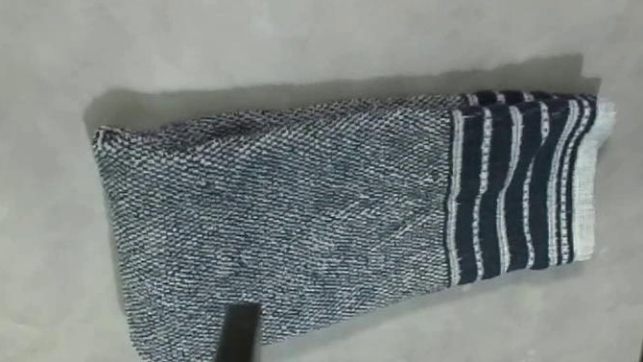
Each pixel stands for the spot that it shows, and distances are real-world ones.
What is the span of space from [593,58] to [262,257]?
0.271m

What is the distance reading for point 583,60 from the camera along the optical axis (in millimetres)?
501

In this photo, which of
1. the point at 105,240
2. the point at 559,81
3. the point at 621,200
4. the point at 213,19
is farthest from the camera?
the point at 621,200

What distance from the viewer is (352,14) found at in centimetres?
43.9

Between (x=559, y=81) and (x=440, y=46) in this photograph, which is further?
(x=559, y=81)

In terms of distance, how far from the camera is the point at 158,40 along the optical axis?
0.413 m

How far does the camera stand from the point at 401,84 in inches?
18.36

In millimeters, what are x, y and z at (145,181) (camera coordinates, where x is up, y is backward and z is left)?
(0, -393, 98)

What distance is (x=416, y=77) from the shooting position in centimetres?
46.7

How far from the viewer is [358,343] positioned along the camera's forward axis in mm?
551

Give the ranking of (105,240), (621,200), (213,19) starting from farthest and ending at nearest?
(621,200), (105,240), (213,19)

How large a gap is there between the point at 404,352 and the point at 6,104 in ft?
1.148

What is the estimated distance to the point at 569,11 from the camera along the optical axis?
0.481 metres

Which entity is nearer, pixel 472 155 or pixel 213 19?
pixel 213 19

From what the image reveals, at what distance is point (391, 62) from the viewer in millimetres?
459

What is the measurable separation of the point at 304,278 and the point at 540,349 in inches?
11.15

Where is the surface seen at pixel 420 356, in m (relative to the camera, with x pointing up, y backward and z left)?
(-0.147, -0.578, -0.083)

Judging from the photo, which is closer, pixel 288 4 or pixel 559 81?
pixel 288 4

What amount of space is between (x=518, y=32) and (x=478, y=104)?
5.9 centimetres

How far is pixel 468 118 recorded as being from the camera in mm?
446

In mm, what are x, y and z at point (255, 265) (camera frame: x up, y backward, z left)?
(-53, -437, 41)

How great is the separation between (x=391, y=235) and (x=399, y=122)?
0.252 feet

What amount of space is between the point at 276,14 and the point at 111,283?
0.673ft
